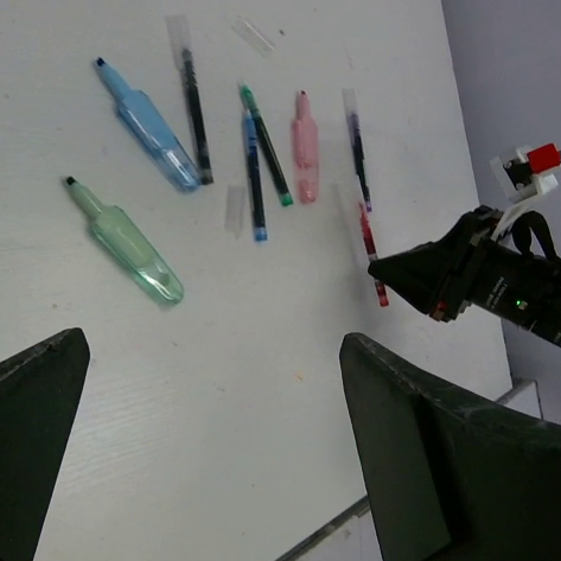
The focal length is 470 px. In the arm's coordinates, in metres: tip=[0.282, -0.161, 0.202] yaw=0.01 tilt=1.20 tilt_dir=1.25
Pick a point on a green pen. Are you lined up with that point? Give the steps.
Green pen: at (112, 225)
Where the gripper would land if lowered vertically: (30, 359)
Error right in the picture ≈ 0.042 m
Error up in the picture ≈ 0.092 m
Picture right, in the arm's axes = (cos(yaw), sin(yaw)) = (cos(0.01), sin(0.01)) = (1.000, 0.010)
Picture up, in the arm's axes = (-sin(yaw), cos(yaw)) = (-0.010, 1.000)
Move = error right · picture right + error up · picture up = 0.042 · (1.000, 0.010) + 0.092 · (-0.010, 1.000) = (0.041, 0.092) m
Goal = tip + move = (0.282, -0.161) + (0.041, 0.092) = (0.323, -0.069) m
Distance to move = √(0.041² + 0.092²) = 0.101 m
Lined up (within 0.02 m)? 0.101 ≥ 0.02, so no
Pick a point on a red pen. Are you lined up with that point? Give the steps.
Red pen: at (304, 125)
Where the gripper would land if lowered vertically: (30, 359)
Error right in the picture ≈ 0.233 m
Error up in the picture ≈ 0.236 m
Picture right, in the arm's axes = (cos(yaw), sin(yaw)) = (cos(0.01), sin(0.01)) = (1.000, 0.010)
Picture up, in the arm's axes = (-sin(yaw), cos(yaw)) = (-0.010, 1.000)
Move = error right · picture right + error up · picture up = 0.233 · (1.000, 0.010) + 0.236 · (-0.010, 1.000) = (0.231, 0.238) m
Goal = tip + move = (0.282, -0.161) + (0.231, 0.238) = (0.513, 0.077) m
Distance to move = √(0.231² + 0.238²) = 0.332 m
Lined up (within 0.02 m)? 0.332 ≥ 0.02, so no
